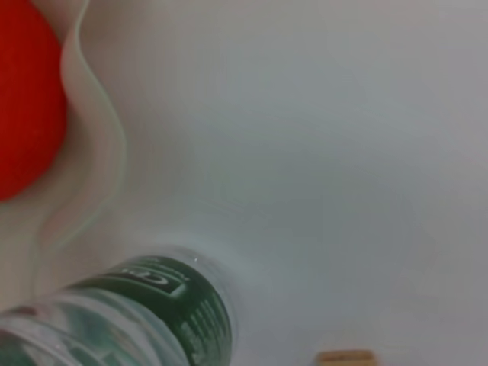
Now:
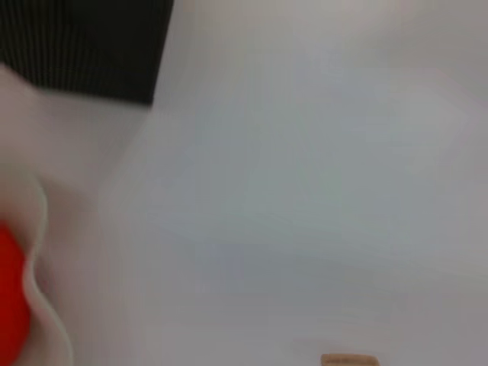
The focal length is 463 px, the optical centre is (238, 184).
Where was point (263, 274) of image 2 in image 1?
[352, 95]
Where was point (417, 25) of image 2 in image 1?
out of view
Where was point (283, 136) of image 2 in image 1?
out of view
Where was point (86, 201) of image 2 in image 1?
out of view
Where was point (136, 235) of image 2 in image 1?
[193, 38]
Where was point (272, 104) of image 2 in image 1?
out of view
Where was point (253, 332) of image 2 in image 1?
[333, 163]
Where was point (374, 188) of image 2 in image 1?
out of view
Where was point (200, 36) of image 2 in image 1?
out of view
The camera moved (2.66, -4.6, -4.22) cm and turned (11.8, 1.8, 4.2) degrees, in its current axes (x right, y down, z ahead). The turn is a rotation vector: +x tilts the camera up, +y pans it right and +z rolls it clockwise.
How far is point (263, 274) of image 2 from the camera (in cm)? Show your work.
Match in image 1: (352, 95)
Lens distortion: small
Without the rotation = (352, 95) rotated by (-11.8, -1.8, -4.2) degrees = (331, 184)
Shift in y = 184 - 274 = -90 px
Pixels from centre = 184 - 184 = 0 px
Depth = (focal length * move down - pixels from centre * move ahead) / shift = (463 * (-4.6) - 0 * (-4.22)) / (-90) = (-2129.8 - 0) / (-90) = -2129.8 / (-90) = 23.7 cm
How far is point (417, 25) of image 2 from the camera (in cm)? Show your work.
Match in image 1: out of view, so can't triangulate
Depth ≈ 25.0 cm
